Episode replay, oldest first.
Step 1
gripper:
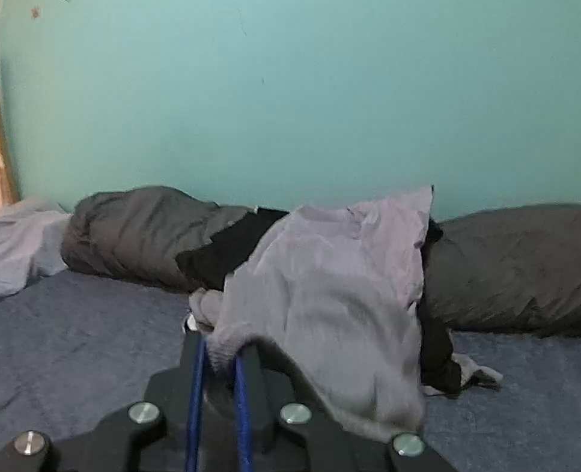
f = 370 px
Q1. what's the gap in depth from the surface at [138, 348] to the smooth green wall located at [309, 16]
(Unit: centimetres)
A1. 24.9 cm.

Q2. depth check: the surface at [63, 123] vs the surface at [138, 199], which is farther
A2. The surface at [63, 123].

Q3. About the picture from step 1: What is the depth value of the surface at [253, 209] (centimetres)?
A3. 109.3 cm.

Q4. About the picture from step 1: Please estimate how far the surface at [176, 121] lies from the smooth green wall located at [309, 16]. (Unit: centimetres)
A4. 57.1 cm.

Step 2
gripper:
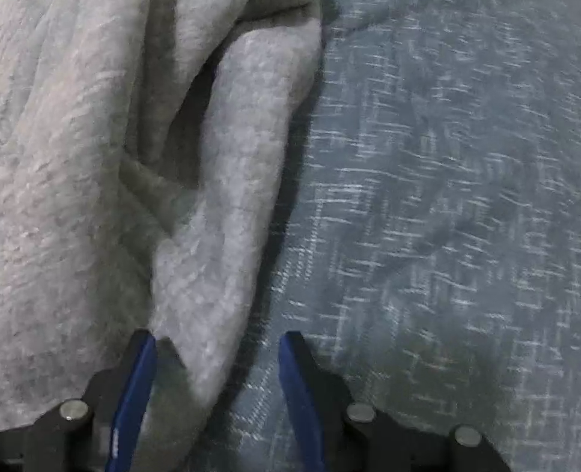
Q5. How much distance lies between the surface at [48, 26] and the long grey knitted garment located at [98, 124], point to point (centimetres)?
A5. 14.2 cm.

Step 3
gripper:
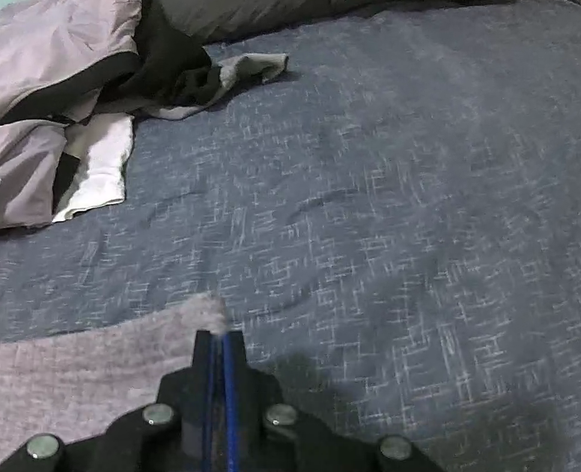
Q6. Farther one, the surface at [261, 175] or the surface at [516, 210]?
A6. The surface at [261, 175].

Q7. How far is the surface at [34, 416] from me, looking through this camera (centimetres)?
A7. 15.9 cm.

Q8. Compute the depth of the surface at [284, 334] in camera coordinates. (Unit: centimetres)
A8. 20.4 cm.

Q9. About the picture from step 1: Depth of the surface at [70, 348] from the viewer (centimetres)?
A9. 69.0 cm.

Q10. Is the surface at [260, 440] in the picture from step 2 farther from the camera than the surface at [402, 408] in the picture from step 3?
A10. No.

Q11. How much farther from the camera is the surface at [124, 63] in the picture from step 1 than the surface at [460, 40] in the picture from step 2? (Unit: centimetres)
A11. 98.8 cm.

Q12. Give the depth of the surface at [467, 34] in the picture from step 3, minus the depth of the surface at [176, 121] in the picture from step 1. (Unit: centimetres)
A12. -78.4 cm.

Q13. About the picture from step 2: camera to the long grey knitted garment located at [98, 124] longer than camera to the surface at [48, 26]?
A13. No.

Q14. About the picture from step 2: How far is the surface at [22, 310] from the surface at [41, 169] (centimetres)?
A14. 4.9 cm.

